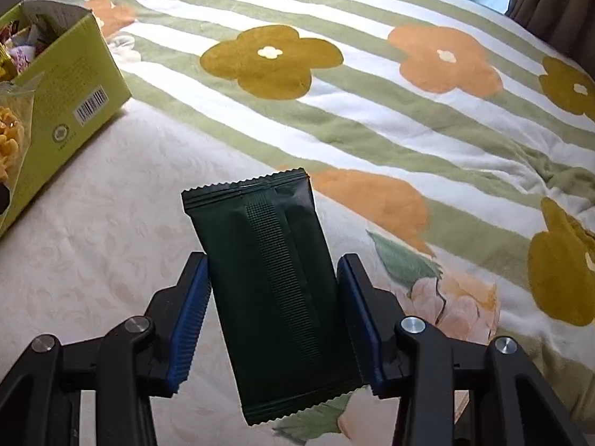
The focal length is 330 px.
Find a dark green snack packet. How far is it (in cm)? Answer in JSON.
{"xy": [258, 230], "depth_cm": 11.5}
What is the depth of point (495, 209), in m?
0.36
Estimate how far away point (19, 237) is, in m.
0.25
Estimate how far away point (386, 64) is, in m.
0.60
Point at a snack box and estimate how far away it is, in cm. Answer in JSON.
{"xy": [83, 88], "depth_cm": 27.0}
